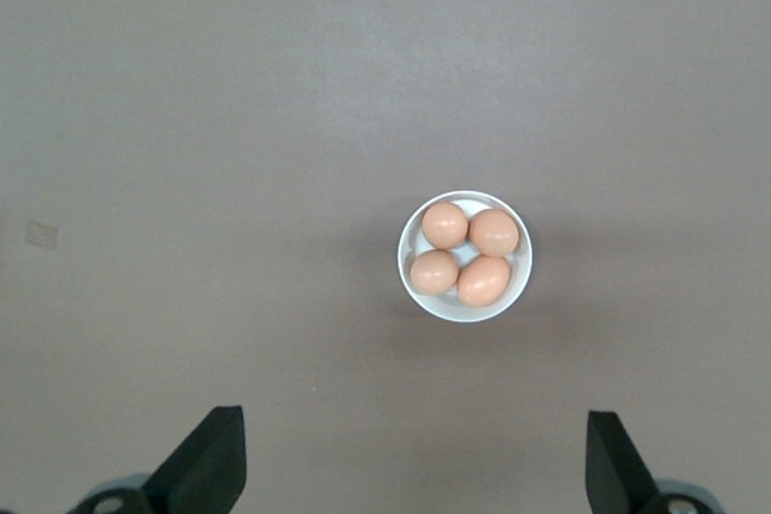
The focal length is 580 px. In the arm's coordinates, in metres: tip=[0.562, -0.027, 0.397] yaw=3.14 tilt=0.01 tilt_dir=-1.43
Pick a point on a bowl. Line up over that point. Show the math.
Bowl: at (426, 302)
Going straight down, the gripper lands at: (443, 238)
Offset right in the image ≈ -0.018 m
Offset up in the image ≈ -0.060 m
Image right, in the arm's axes = (cos(yaw), sin(yaw)) = (cos(3.14), sin(3.14)) = (-1.000, 0.002)
Image up, in the arm's axes = (-sin(yaw), cos(yaw)) = (-0.002, -1.000)
Move = offset right × image right + offset up × image up = -0.018 × (-1.000, 0.002) + (-0.060) × (-0.002, -1.000) = (0.018, 0.060) m
Target = tip + move = (0.562, -0.027) + (0.018, 0.060) = (0.580, 0.033) m
Distance to move = √(0.018² + 0.060²) = 0.063 m
Already lined up (within 0.02 m)? 0.063 ≥ 0.02, so no
